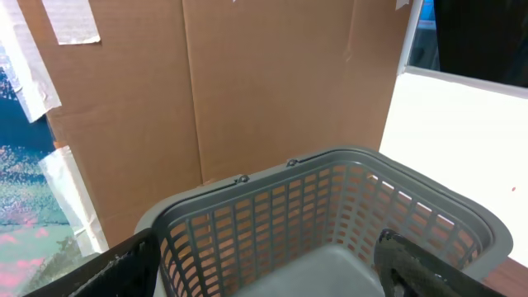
Forward distance along the approach axis, fingertips to the cardboard box at (220,86)? Answer in meters. Number only.
=> 0.407
How far to go forward till I'm level with the grey basket at (241,225)? Answer in meters. Number only.
=> 0.275
Estimate how far the cardboard box at (220,86) sits to the left or right of the gripper tips. Answer in meters. Number only. Count right as positive.
=> -0.081
How should I move, left or right, to get my gripper in line with the grey basket at (241,225)?
=> left
